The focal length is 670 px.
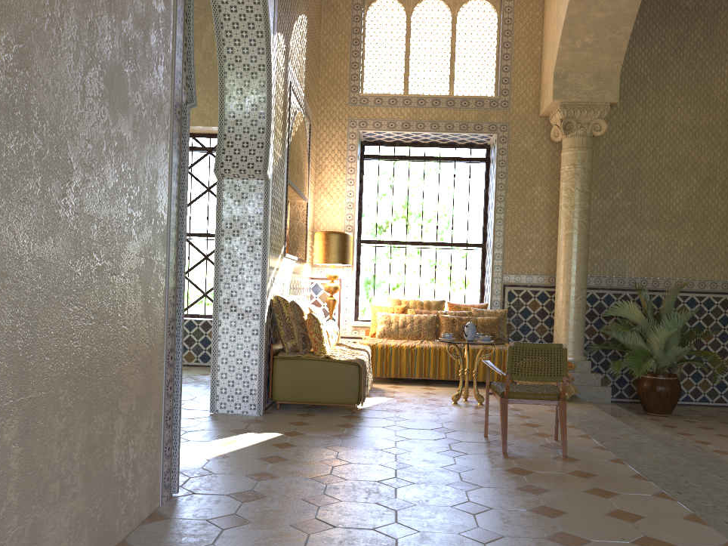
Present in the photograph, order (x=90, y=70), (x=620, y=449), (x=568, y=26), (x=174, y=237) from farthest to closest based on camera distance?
(x=568, y=26) → (x=620, y=449) → (x=174, y=237) → (x=90, y=70)

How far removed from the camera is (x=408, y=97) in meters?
13.8

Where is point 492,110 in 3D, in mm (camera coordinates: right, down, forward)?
(2602, -3273, 13713)

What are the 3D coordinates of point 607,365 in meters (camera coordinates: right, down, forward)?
(4.93, 1.88, 13.46)

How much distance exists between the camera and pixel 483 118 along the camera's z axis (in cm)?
1372

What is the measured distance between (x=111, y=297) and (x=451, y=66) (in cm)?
1140

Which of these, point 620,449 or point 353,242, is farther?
point 353,242

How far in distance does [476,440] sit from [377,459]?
1564 millimetres

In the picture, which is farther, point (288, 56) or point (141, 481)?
point (288, 56)

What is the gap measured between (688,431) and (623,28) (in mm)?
6994

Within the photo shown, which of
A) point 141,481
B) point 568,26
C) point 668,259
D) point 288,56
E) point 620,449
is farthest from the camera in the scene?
point 668,259

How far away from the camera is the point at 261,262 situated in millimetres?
8764

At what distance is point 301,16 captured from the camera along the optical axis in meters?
11.3

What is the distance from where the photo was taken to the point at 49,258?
131 inches

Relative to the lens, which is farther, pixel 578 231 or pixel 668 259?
pixel 668 259

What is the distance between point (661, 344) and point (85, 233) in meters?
10.5

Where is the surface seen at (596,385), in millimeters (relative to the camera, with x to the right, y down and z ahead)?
(4329, 2092, 12338)

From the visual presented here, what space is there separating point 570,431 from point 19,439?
696 centimetres

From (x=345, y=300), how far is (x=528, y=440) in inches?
256

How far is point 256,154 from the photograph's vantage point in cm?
874

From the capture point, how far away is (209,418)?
8.41 meters

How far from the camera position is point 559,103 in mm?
12685

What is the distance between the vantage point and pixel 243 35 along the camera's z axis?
8599mm
